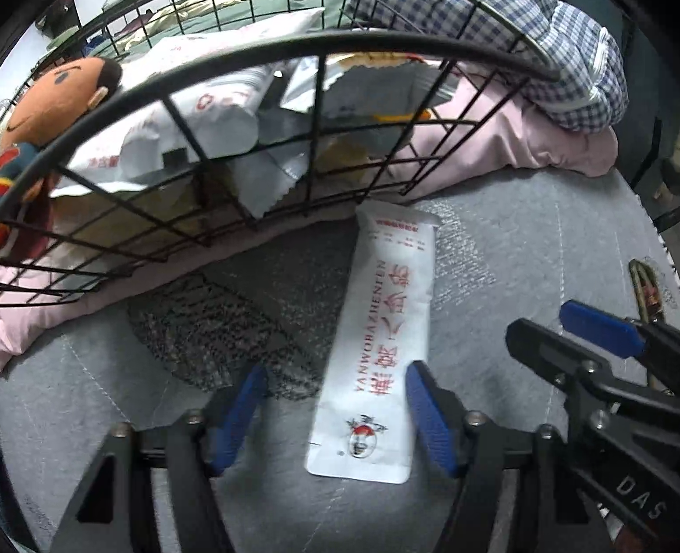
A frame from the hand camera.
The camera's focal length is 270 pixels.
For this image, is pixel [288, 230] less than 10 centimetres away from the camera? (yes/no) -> no
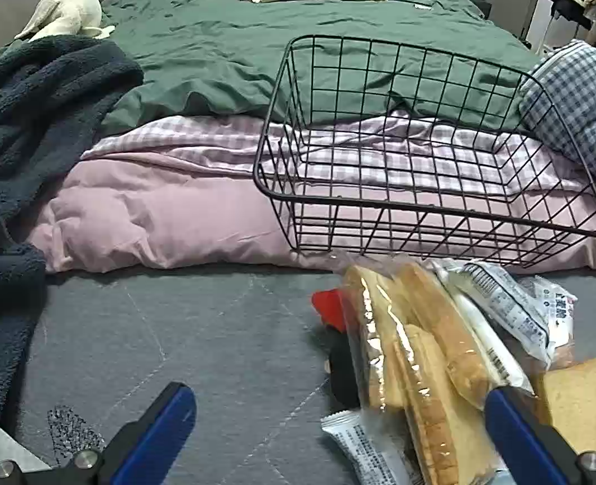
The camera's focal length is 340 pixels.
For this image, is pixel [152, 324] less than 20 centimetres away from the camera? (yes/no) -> no
